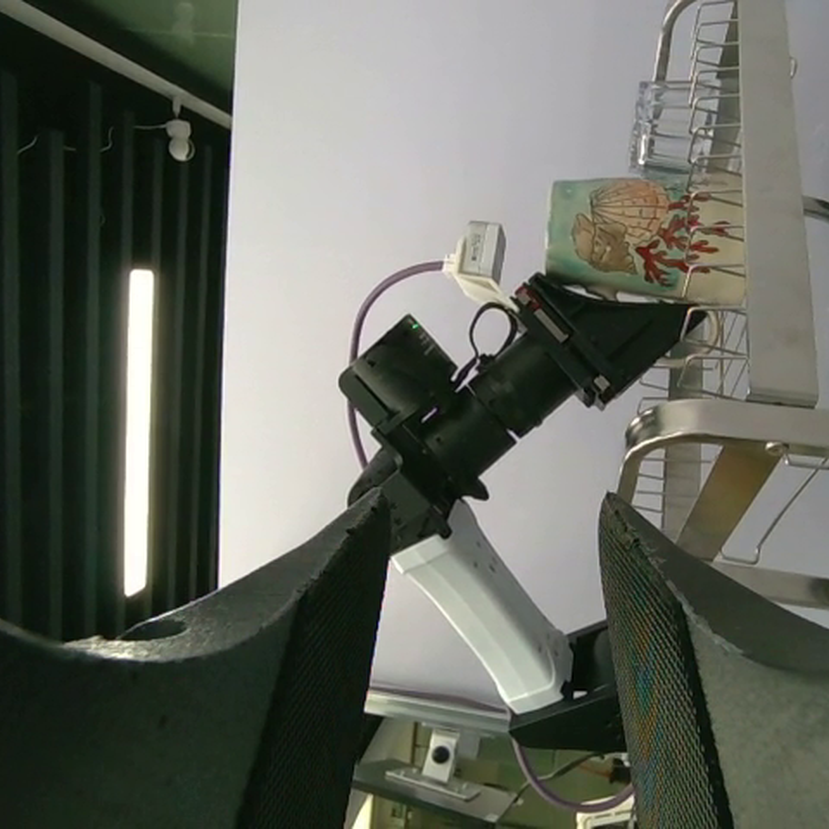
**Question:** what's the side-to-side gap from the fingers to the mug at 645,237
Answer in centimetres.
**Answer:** 9.3 right

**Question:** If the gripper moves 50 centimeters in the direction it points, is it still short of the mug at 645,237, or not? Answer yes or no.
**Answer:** No.

